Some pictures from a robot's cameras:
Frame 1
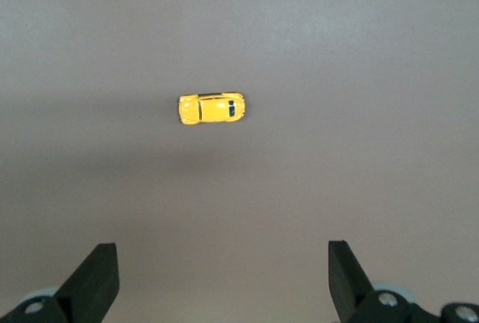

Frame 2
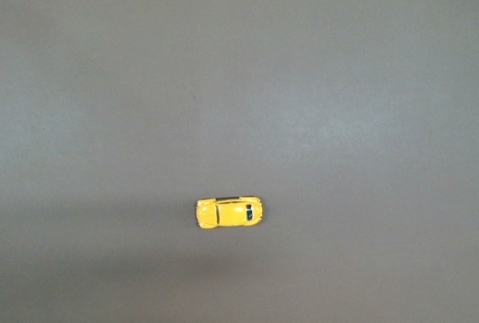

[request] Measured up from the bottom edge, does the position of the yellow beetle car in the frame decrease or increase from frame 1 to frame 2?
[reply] decrease
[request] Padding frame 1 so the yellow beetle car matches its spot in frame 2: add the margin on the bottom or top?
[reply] top
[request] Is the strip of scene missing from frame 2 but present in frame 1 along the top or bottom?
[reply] bottom
